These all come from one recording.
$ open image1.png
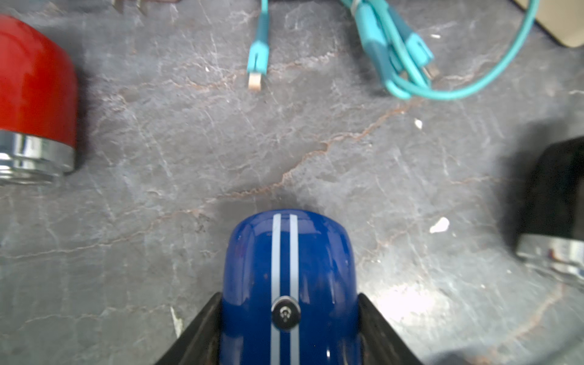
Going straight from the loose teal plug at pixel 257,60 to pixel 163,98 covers 5.7 cm.
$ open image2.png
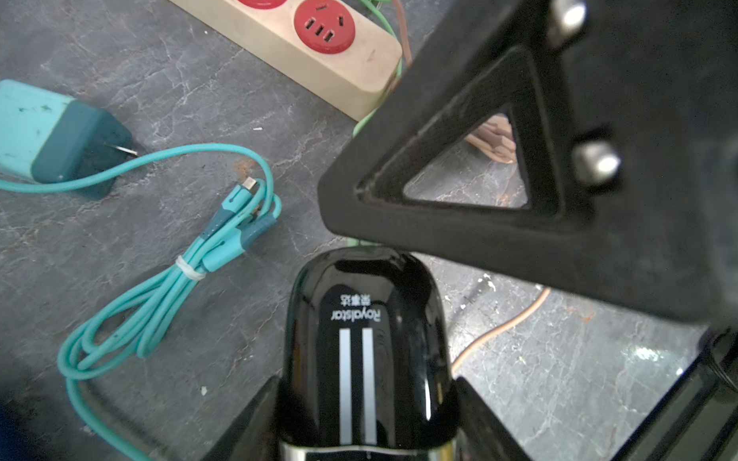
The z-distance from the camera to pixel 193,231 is 15.1 cm.
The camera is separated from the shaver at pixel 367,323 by 7.7 cm.
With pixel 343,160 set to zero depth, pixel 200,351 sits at 6.7 cm.
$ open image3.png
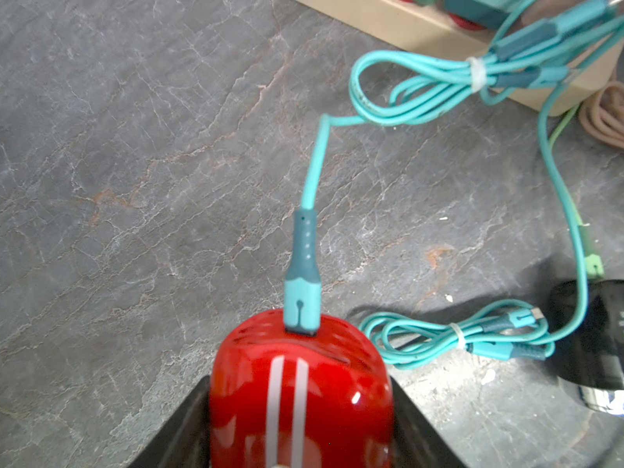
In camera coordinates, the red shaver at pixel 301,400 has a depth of 6.5 cm.
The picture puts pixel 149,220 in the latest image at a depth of 19.5 cm.
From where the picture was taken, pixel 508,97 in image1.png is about 11.9 cm away.
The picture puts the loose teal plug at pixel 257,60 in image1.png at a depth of 11.5 cm.
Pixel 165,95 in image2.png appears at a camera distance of 16.4 cm.
